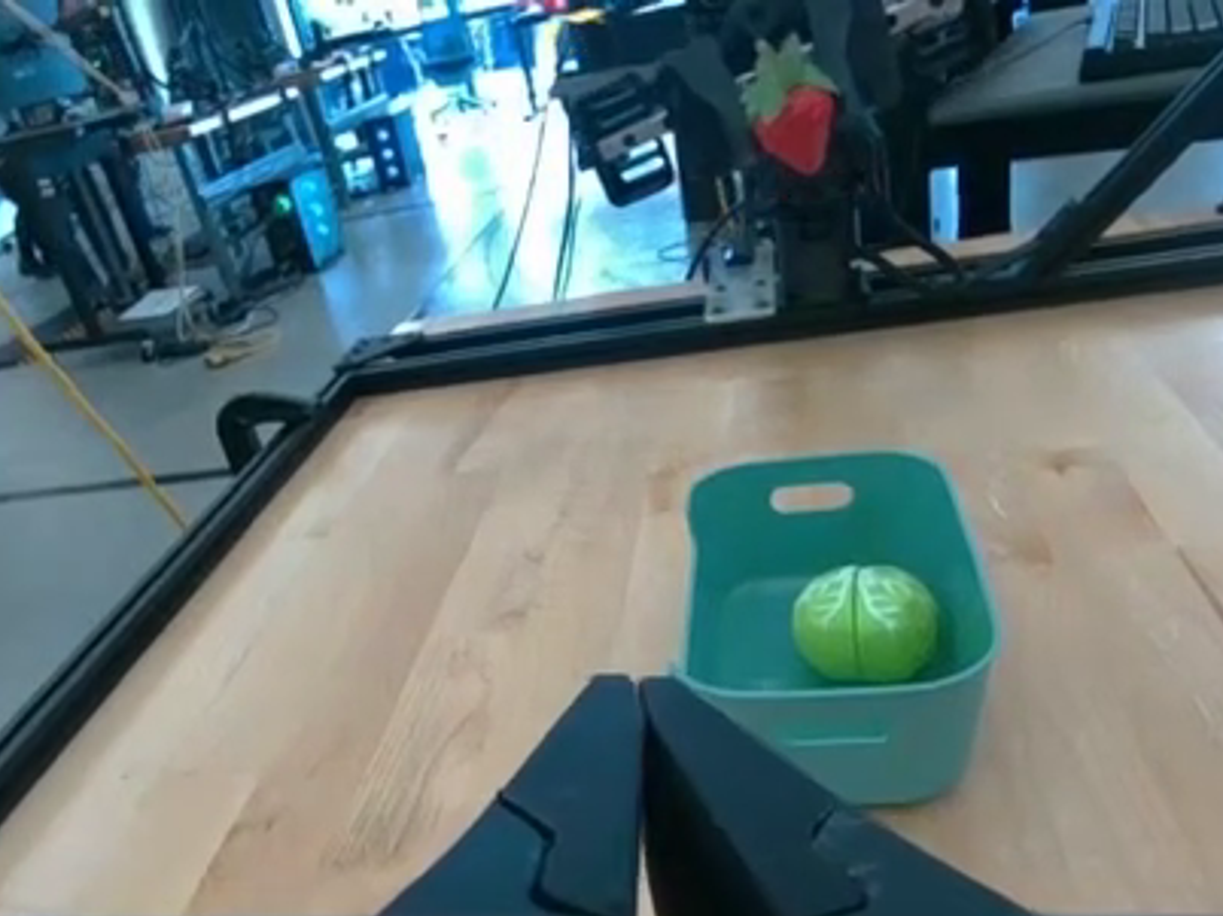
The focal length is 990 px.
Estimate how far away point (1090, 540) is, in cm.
42.6
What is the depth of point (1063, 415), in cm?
52.6
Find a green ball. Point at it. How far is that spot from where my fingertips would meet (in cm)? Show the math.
Where the fingertips would meet: at (644, 729), depth ≈ 11.0 cm
Green ball: at (865, 607), depth ≈ 35.2 cm
Ahead = object depth − fingertip depth = 35.2 − 11.0 = 24.2 cm
Right of the fingertips ≈ 10.2 cm
Down from the fingertips ≈ -0.1 cm
Straight-line distance = √(ahead² + right² + down²) = √(24.2² + 10.2² + (-0.1)²) = 26.3 cm
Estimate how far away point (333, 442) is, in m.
0.709
